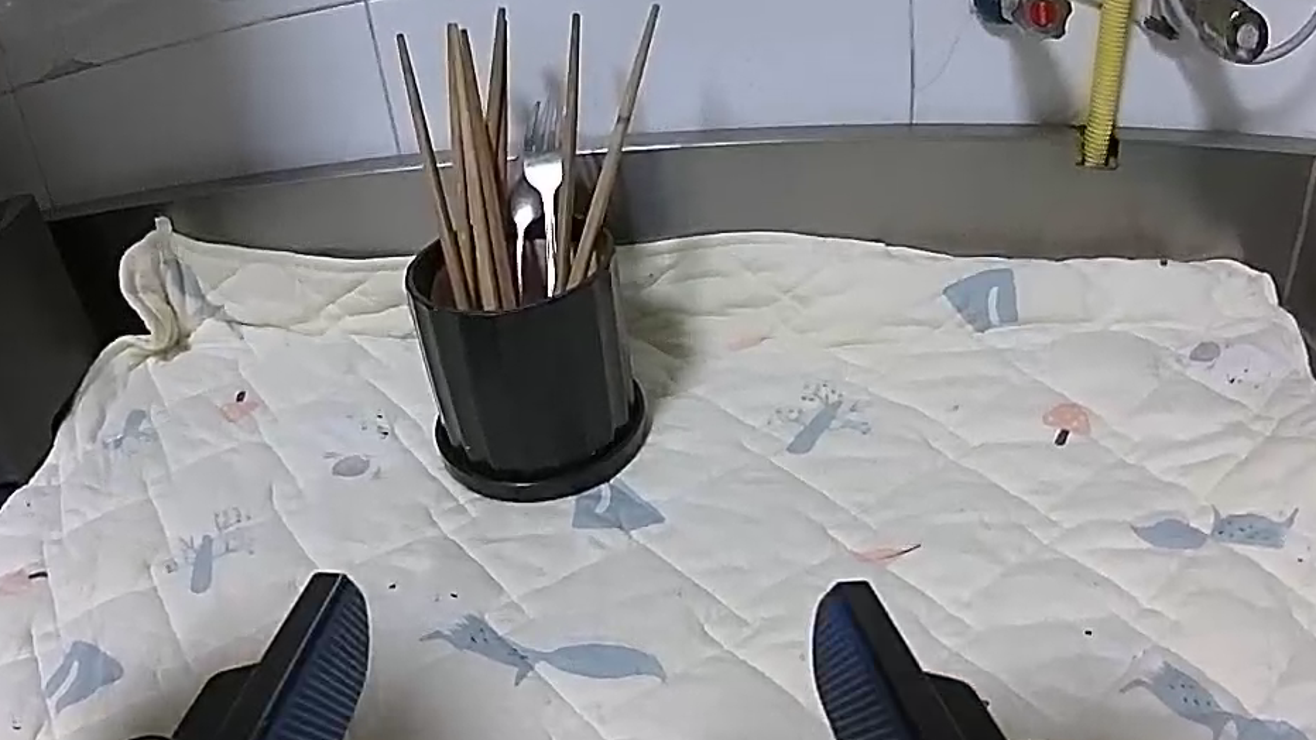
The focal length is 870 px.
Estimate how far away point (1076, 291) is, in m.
0.469
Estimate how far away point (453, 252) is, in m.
0.440
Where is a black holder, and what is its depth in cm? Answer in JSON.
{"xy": [545, 411], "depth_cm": 40.8}
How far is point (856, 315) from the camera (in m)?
0.500
